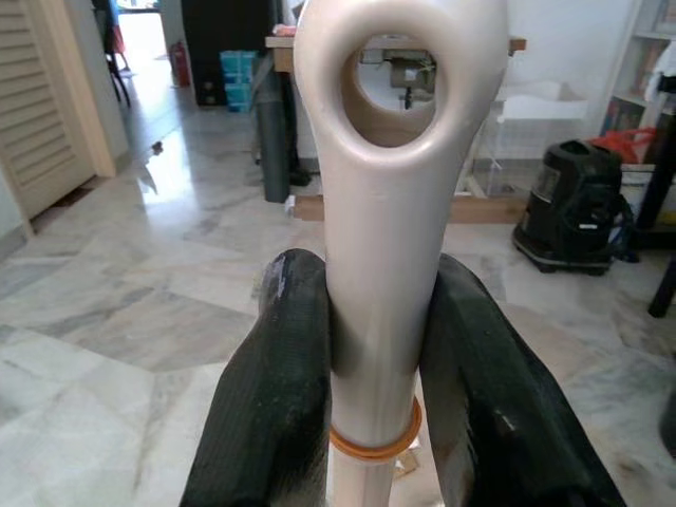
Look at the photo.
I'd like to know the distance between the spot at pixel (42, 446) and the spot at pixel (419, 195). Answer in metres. 1.16
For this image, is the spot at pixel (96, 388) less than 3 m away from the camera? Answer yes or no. Yes
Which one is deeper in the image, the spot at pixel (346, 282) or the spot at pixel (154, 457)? spot at pixel (154, 457)
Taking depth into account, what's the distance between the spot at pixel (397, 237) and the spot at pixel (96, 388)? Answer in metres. 1.20
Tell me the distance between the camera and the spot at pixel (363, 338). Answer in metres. 0.08
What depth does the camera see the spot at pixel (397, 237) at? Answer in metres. 0.07
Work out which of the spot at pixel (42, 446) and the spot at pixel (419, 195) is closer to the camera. spot at pixel (419, 195)
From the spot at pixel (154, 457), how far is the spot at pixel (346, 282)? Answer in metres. 1.01
